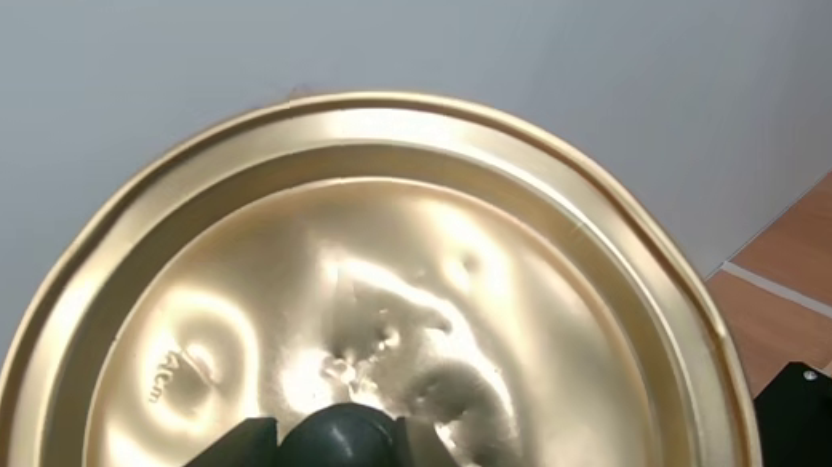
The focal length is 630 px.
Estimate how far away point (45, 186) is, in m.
0.294
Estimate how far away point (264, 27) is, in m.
0.315
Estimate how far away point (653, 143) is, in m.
0.510
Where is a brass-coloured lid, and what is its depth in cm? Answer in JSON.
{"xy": [520, 306], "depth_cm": 14.2}
